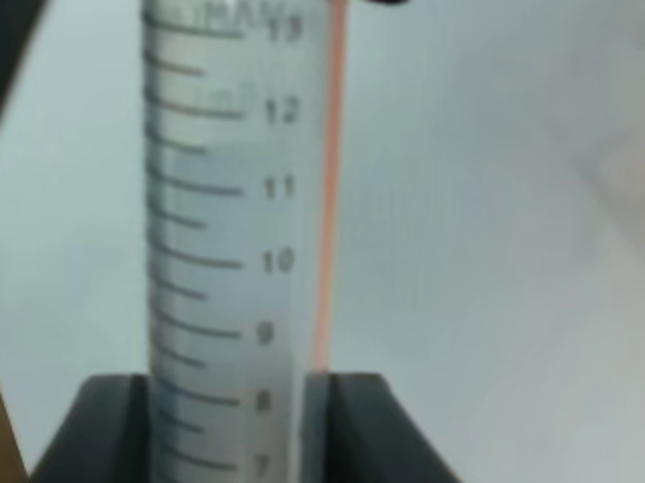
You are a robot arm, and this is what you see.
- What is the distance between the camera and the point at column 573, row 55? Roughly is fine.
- Approximately 38 cm
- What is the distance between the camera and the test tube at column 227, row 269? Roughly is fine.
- Approximately 9 cm
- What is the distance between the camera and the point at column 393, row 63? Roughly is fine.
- Approximately 39 cm
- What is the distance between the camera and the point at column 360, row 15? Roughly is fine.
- Approximately 40 cm
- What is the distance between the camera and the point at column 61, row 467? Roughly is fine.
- Approximately 9 cm
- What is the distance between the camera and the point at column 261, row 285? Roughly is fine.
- Approximately 10 cm
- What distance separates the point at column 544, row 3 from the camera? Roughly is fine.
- Approximately 39 cm
